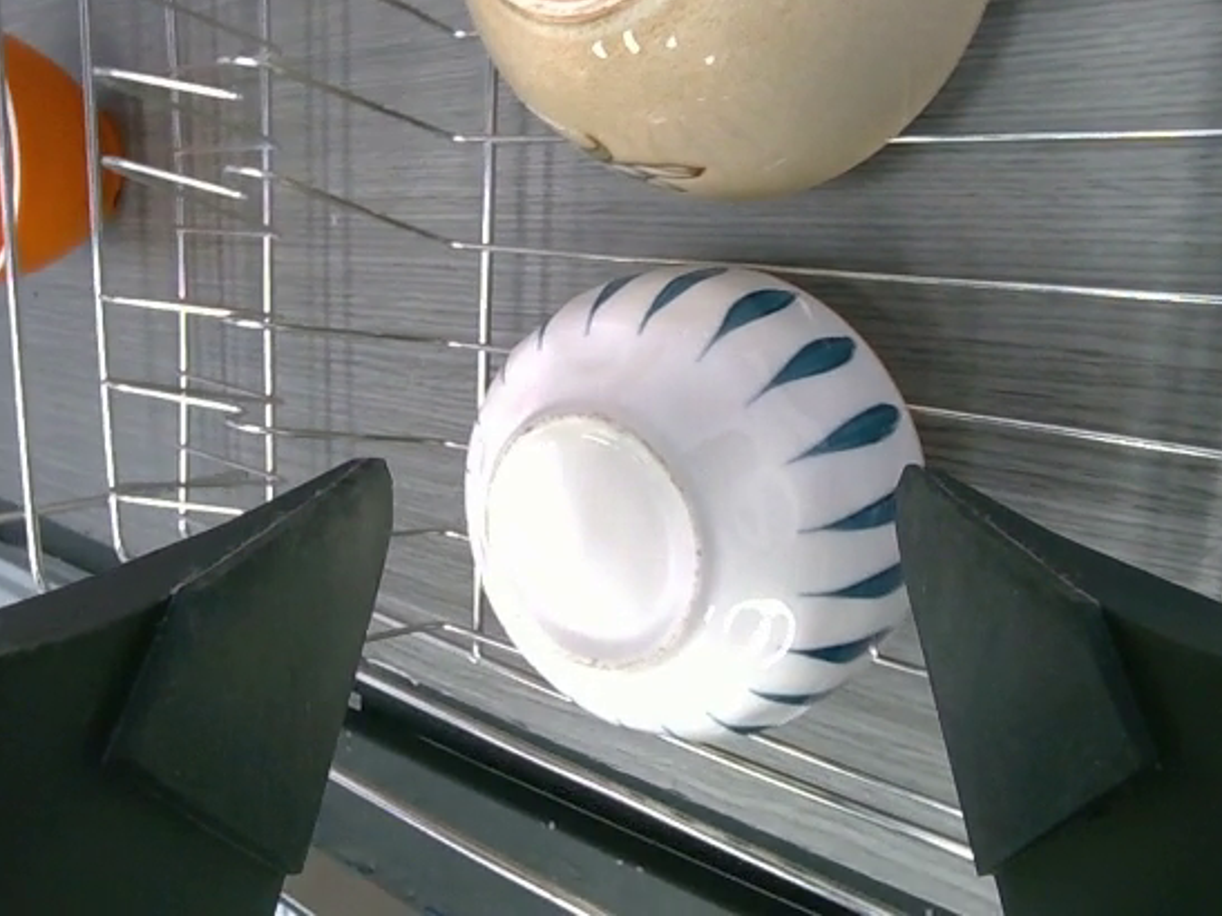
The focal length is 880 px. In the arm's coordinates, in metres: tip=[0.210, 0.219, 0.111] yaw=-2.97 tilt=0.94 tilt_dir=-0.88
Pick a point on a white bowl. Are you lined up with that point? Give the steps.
White bowl: at (693, 445)
Going straight down, the gripper lands at: (688, 469)
Gap right in the image ≈ 0.000 m
Gap up in the image ≈ 0.004 m
Image right, in the arm's axes = (cos(yaw), sin(yaw)) = (cos(-2.97), sin(-2.97)) = (-0.985, -0.171)
Image up, in the arm's axes = (-sin(yaw), cos(yaw)) = (0.171, -0.985)
Move = gap right * image right + gap up * image up = 0.000 * (-0.985, -0.171) + 0.004 * (0.171, -0.985) = (0.001, -0.004) m
Goal = tip + move = (0.210, 0.219) + (0.001, -0.004) = (0.211, 0.215) m
Distance to move = sqrt(0.001^2 + (-0.004)^2) = 0.004 m
Lined up (within 0.02 m)? 0.004 < 0.02, so yes
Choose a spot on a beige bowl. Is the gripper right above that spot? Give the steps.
Beige bowl: at (729, 16)
Going straight down, the gripper lands at: (688, 469)
Gap right in the image ≈ 0.011 m
Gap up in the image ≈ 0.078 m
Image right, in the arm's axes = (cos(yaw), sin(yaw)) = (cos(-2.97), sin(-2.97)) = (-0.985, -0.171)
Image up, in the arm's axes = (-sin(yaw), cos(yaw)) = (0.171, -0.985)
Move = gap right * image right + gap up * image up = 0.011 * (-0.985, -0.171) + 0.078 * (0.171, -0.985) = (0.003, -0.079) m
Goal = tip + move = (0.210, 0.219) + (0.003, -0.079) = (0.213, 0.140) m
Distance to move = sqrt(0.003^2 + (-0.079)^2) = 0.079 m
Lined up (within 0.02 m)? 0.079 >= 0.02, so no
